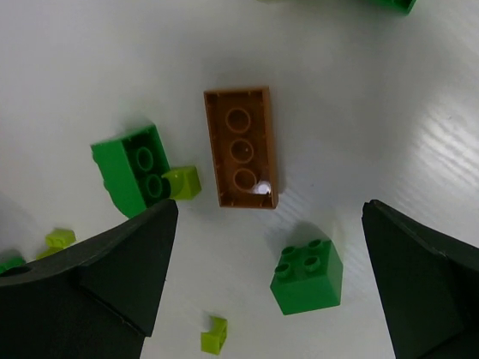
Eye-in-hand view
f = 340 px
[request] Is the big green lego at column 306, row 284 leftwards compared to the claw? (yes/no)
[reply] No.
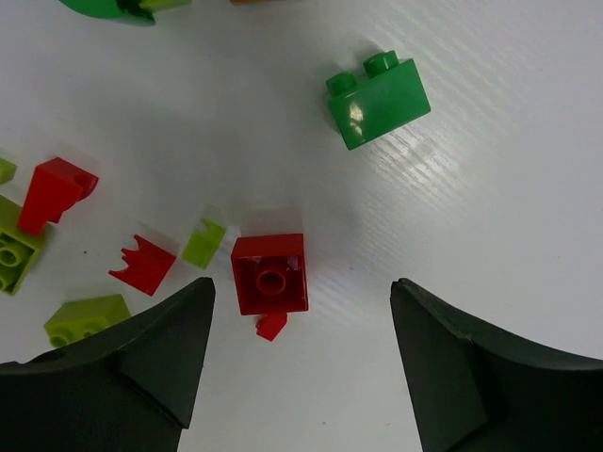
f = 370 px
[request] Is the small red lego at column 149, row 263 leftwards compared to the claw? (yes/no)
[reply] Yes.
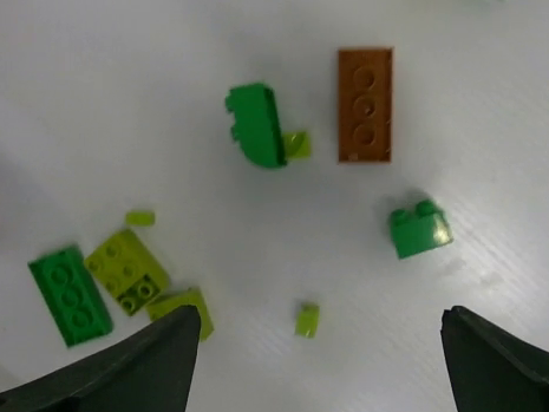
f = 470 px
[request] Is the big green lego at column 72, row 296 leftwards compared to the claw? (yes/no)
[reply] Yes.
